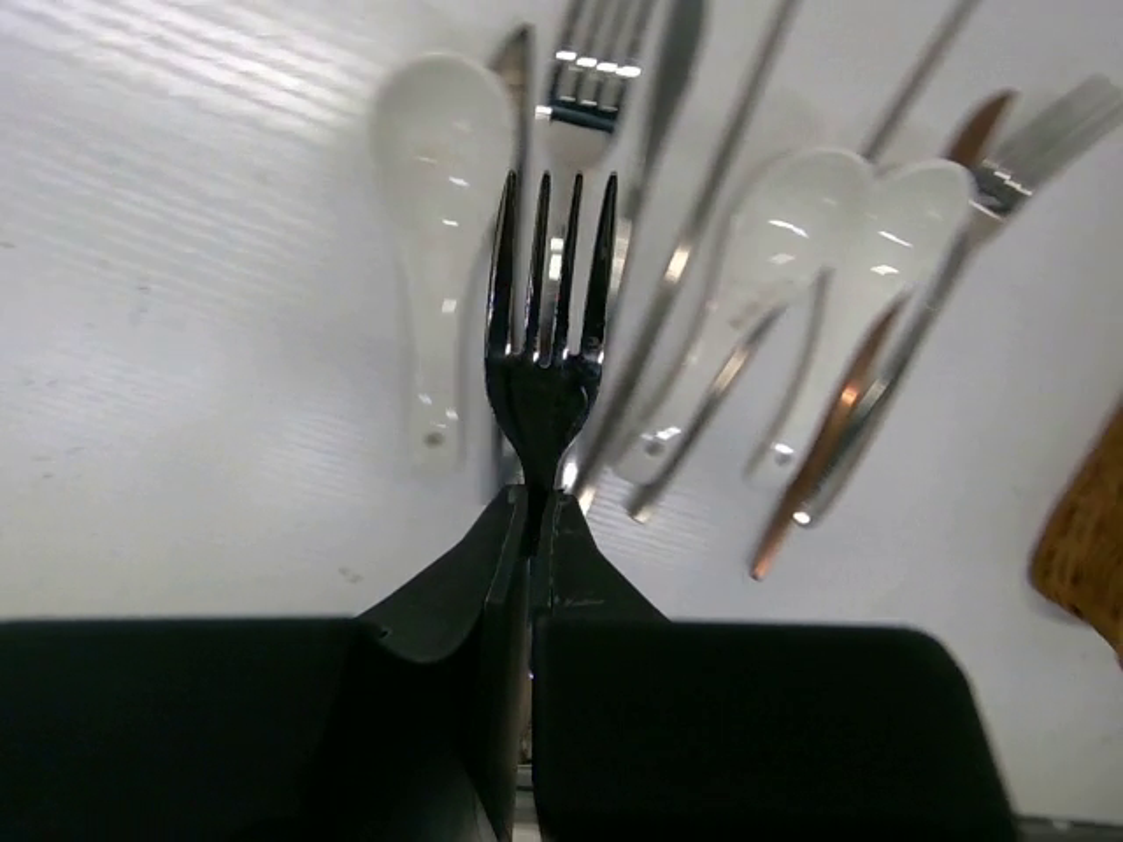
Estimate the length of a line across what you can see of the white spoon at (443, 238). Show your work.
Actual span ≈ 13.1 cm
Endpoints: (443, 55), (443, 469)
Span in pixels = 469 - 55 = 414 px
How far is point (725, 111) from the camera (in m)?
0.226
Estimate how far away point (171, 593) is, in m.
0.243
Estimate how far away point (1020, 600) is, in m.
0.354
